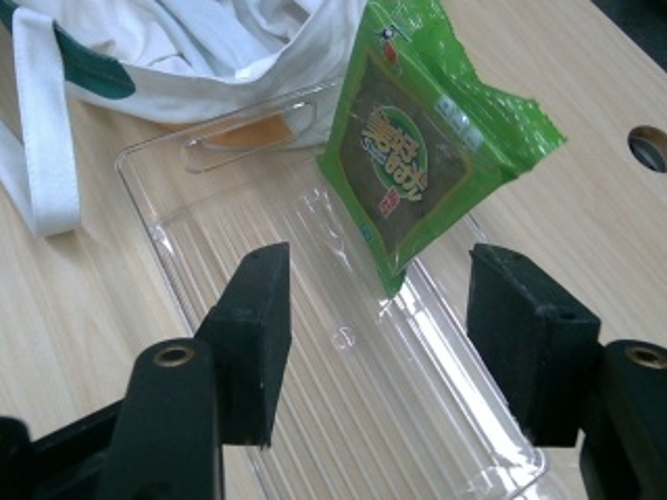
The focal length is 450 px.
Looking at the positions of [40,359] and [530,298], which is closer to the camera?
[530,298]

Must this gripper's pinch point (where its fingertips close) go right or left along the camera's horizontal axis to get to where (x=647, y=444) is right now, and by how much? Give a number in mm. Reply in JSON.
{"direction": "right", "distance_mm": 27}

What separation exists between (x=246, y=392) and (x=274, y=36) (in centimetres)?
34.4

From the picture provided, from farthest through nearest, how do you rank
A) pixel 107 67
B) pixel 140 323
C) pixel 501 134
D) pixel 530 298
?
1. pixel 140 323
2. pixel 107 67
3. pixel 501 134
4. pixel 530 298

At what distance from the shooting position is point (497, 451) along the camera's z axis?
271 millimetres

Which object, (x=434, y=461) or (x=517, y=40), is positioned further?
(x=517, y=40)

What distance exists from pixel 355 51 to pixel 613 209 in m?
0.253

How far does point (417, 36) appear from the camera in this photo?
20.5 centimetres

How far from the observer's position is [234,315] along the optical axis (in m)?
0.074

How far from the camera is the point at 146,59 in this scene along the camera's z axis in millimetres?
331

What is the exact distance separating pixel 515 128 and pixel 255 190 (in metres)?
0.191

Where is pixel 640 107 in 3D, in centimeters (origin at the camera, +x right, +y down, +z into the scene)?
(27.8, -12.9, 40.2)

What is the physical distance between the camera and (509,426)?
0.910ft

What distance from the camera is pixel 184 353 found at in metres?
0.070

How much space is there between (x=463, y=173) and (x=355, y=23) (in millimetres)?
143

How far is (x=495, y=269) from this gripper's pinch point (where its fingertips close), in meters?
0.031

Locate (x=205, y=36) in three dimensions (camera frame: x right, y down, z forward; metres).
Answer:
(-0.097, -0.162, 0.342)

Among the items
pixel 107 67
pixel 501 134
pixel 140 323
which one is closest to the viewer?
pixel 501 134

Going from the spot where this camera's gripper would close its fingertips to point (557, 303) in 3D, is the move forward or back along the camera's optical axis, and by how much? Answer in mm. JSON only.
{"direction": "back", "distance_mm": 37}

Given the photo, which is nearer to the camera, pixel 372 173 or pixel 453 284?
pixel 372 173

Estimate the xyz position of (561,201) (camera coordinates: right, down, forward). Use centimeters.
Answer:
(17.8, -3.8, 35.0)

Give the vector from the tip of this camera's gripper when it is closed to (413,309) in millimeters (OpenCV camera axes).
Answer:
(43, 31, 189)

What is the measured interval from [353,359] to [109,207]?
0.622ft

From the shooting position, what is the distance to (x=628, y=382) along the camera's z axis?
6.1 centimetres

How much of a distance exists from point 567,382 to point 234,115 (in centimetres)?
23.8

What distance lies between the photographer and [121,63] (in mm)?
242

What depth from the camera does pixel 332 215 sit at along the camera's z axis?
0.320 meters
